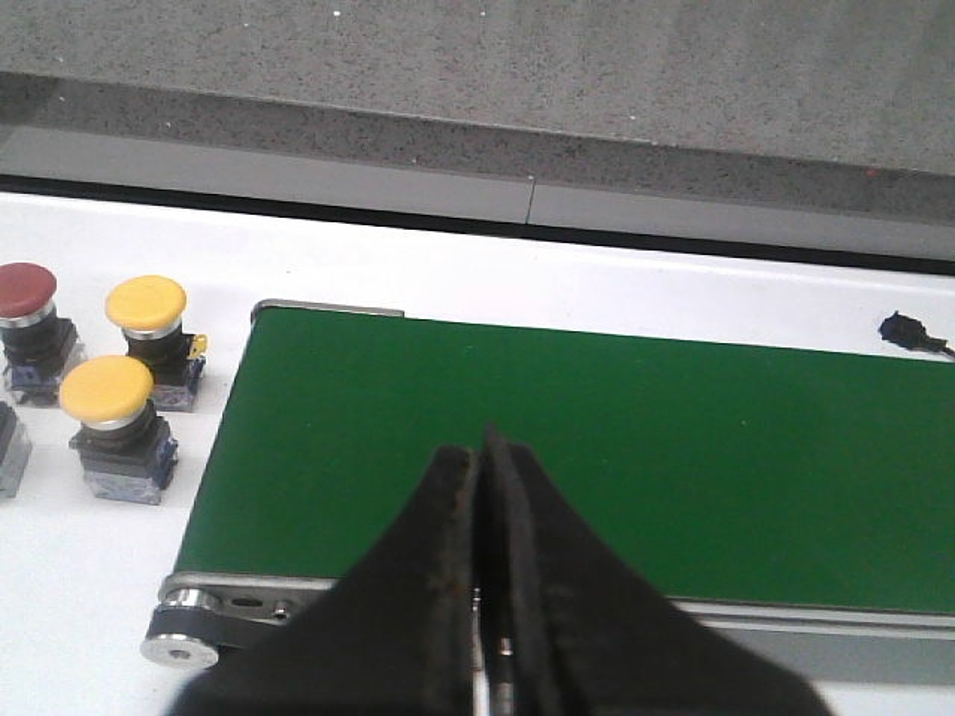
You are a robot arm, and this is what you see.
Looking down the gripper's axis, the fingertips are behind the yellow button at (x=105, y=388) by 20.5 centimeters.
The approach depth from the fingertips to the red button at (x=27, y=287) is about 25.8 centimeters.
The side offset from the fingertips to the red button at (x=27, y=287) works out to 22.0 centimeters to the left.
The lateral offset of the yellow button at (x=105, y=388) from the gripper fingertips is 16.3 centimeters to the left.
